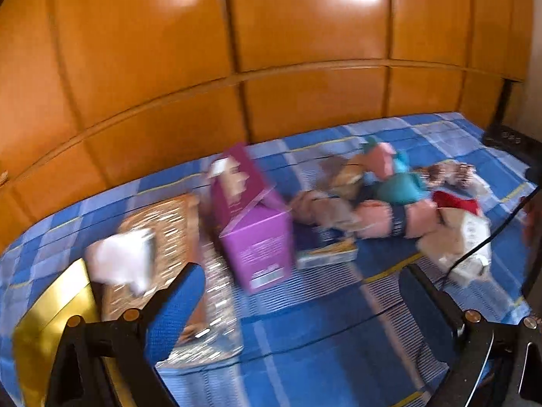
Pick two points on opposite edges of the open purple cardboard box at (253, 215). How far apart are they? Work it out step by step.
Real span ~ 6.5 cm
Edges: (217, 229), (286, 204)
Span in the image = sqrt((286 - 217)**2 + (229 - 204)**2) = 73 px
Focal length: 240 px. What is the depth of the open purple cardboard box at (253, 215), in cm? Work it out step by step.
Distance = focal length * real span / span in the image = 240 * 6.5 / 73 = 21.4 cm
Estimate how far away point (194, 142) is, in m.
0.488
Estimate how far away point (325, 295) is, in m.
0.262
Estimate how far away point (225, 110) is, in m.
0.473
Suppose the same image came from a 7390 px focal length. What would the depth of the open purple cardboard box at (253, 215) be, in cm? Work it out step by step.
Distance = focal length * real span / span in the image = 7390 * 6.5 / 73 = 658.0 cm
